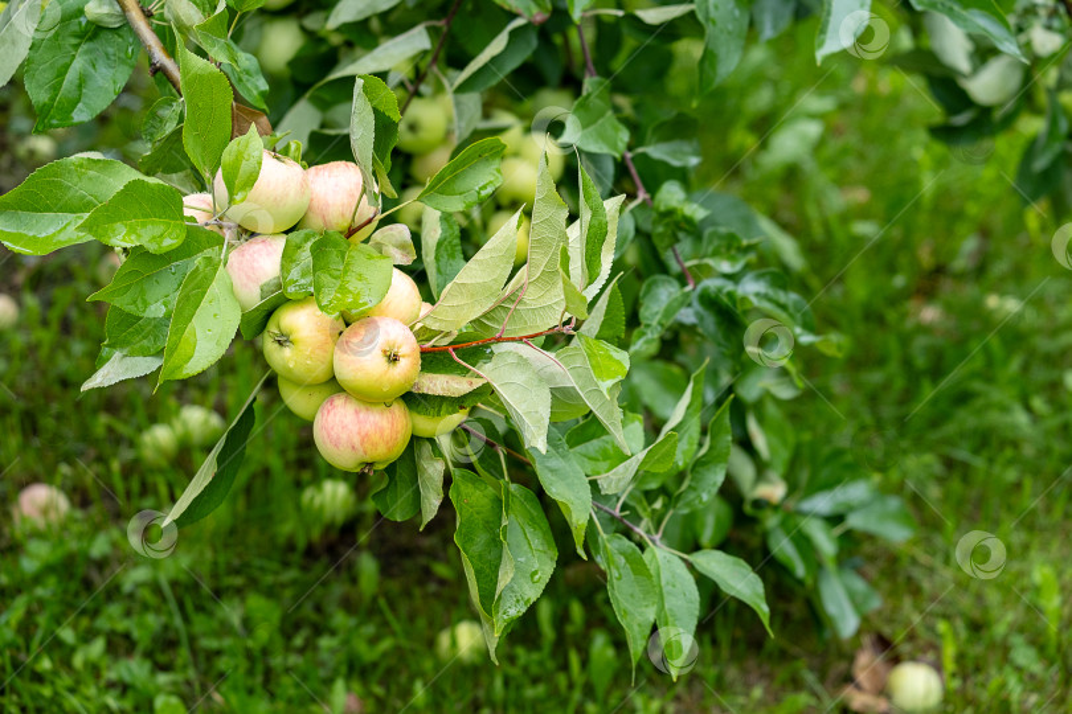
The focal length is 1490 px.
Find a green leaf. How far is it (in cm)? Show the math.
Location: (217, 468)
Edges: (181, 526), (268, 374)
Size in the image = sqrt((268 - 181)**2 + (526 - 374)**2) = 175 px
Actual size ~ 9.8 cm
Depth = focal length * actual size / size in the image = 1490 * 9.8 / 175 = 83.4 cm
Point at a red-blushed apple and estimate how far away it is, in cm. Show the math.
Location: (360, 431)
Edges: (312, 431), (410, 433)
Size in the image = sqrt((410 - 312)**2 + (433 - 431)**2) = 98 px
Actual size ~ 5.2 cm
Depth = focal length * actual size / size in the image = 1490 * 5.2 / 98 = 79.1 cm
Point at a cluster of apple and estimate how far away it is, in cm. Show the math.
Location: (315, 341)
Edges: (265, 154), (392, 460)
Size in the image = sqrt((392 - 265)**2 + (460 - 154)**2) = 331 px
Actual size ~ 17.5 cm
Depth = focal length * actual size / size in the image = 1490 * 17.5 / 331 = 78.8 cm
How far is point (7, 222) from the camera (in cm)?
74.1
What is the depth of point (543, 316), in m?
0.80
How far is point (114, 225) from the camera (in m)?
0.72
